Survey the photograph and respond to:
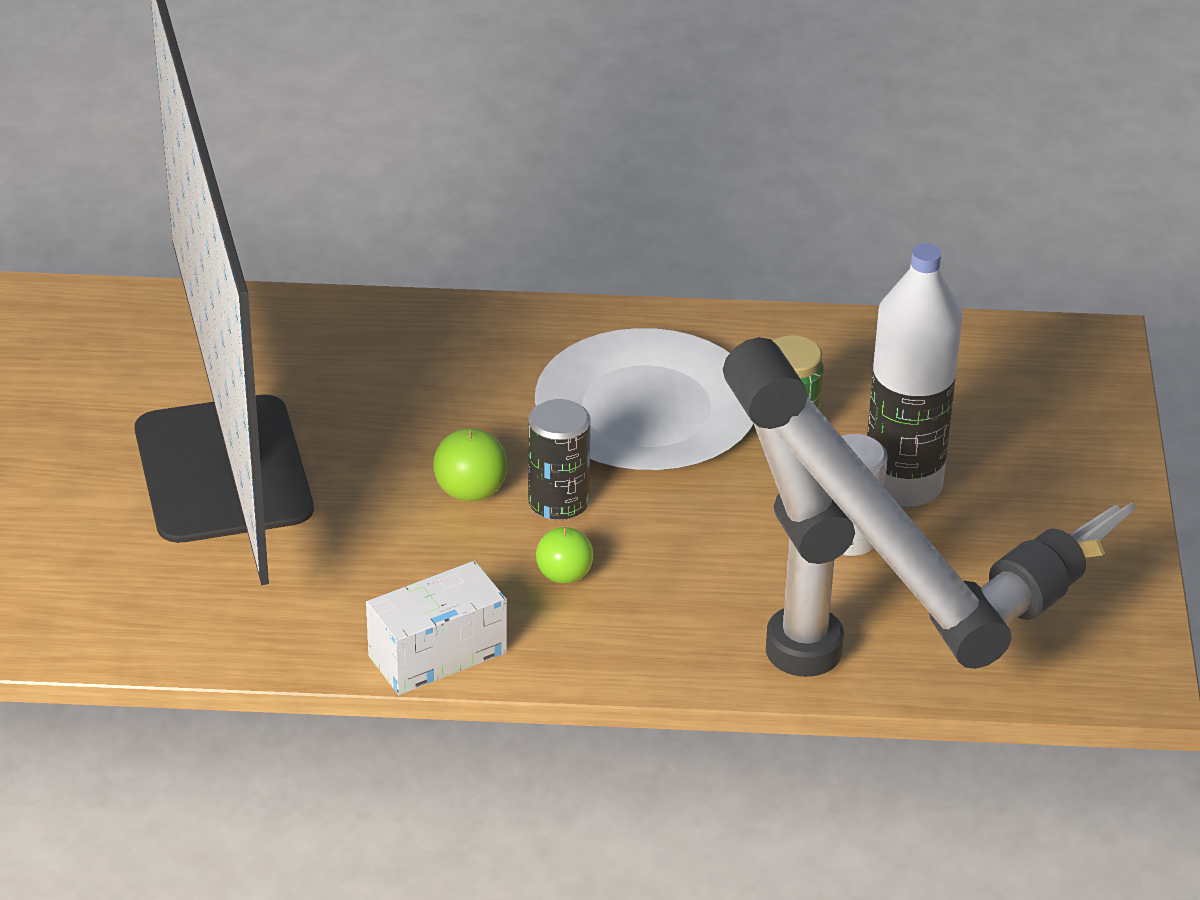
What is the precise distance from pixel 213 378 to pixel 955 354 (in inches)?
30.93

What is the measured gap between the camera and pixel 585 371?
354.8 centimetres

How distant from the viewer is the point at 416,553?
3.32 meters

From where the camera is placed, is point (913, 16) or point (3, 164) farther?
point (913, 16)

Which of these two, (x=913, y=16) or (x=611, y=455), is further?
(x=913, y=16)

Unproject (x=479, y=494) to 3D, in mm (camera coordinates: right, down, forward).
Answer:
(-130, 48, 3354)

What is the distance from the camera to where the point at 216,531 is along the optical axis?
3329mm

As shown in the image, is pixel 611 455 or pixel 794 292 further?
pixel 794 292

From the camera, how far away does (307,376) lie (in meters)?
3.55

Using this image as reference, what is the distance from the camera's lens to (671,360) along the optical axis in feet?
11.71

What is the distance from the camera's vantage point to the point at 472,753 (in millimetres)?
4126

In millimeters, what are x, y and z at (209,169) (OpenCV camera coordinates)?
(-382, -274, 3051)

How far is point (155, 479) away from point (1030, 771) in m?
1.34

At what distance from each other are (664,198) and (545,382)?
161.9 centimetres

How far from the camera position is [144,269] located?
16.166 ft

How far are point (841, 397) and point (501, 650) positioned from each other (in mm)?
568

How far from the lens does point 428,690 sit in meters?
3.16
